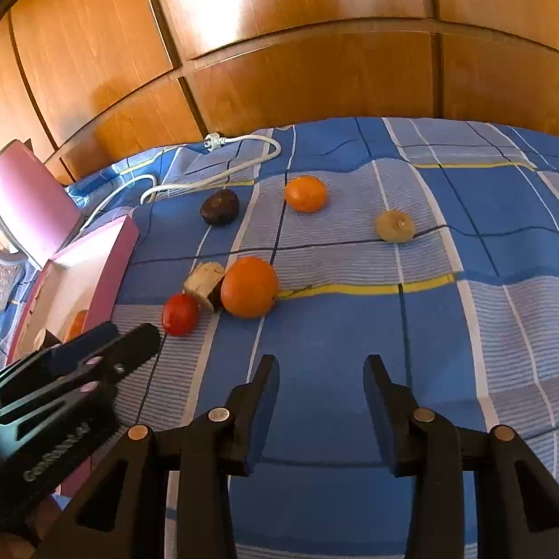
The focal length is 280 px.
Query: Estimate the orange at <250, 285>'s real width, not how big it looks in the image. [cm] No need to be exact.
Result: 4 cm
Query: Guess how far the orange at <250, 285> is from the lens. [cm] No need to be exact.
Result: 16 cm
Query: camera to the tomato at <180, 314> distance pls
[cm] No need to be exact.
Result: 17 cm
